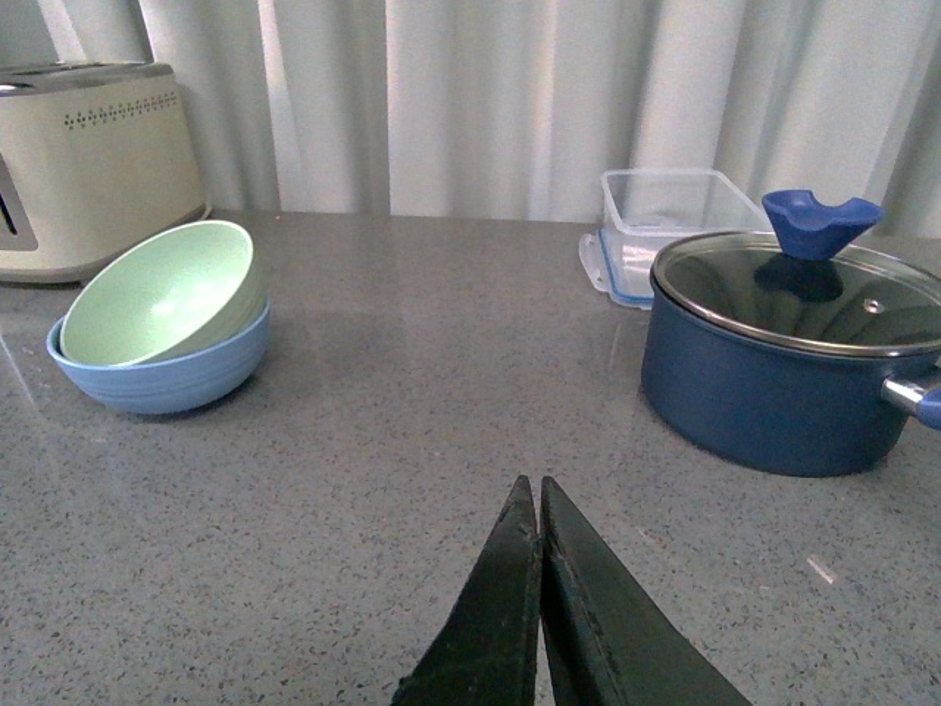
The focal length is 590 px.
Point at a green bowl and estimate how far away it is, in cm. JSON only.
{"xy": [184, 290], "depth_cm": 43.2}
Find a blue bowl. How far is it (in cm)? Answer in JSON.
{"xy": [184, 383], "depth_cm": 34.6}
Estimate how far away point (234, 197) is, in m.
0.78
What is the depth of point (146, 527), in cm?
30.0
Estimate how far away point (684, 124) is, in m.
0.65
